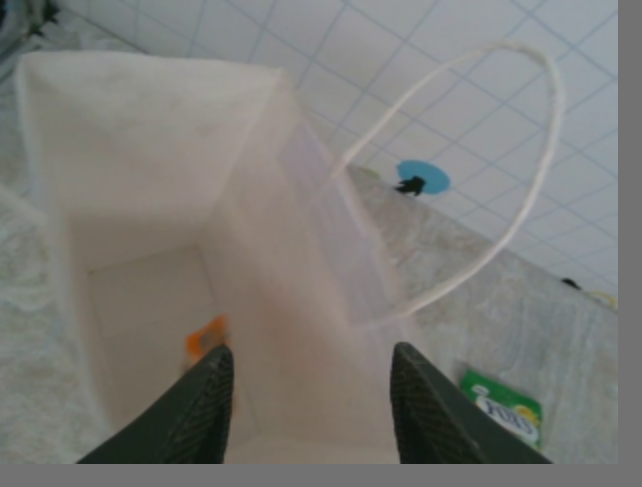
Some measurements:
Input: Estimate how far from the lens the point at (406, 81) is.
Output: 0.46 m.
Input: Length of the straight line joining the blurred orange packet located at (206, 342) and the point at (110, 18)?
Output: 0.43 m.
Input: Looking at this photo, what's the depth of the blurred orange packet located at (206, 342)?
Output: 0.36 m.
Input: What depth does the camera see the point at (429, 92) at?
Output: 0.46 m.
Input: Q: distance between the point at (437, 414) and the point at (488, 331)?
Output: 0.56 m.
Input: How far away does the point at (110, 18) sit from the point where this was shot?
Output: 0.49 m.
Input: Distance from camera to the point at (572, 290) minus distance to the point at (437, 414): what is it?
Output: 0.62 m.
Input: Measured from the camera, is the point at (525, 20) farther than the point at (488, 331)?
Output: No.
